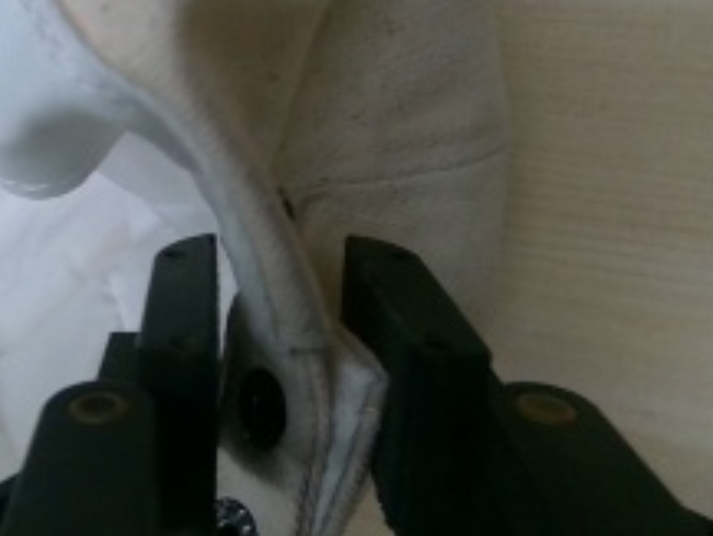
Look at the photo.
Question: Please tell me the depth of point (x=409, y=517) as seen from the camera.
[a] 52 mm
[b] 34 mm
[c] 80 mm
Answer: c

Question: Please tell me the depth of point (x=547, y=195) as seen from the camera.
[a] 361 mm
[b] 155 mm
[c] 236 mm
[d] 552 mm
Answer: b

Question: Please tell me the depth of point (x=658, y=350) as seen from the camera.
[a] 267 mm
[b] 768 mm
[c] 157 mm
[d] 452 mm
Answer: c

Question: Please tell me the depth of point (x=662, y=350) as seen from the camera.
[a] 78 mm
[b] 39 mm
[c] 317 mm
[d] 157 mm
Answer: d

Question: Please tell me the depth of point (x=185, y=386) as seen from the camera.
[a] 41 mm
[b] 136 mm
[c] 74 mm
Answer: c

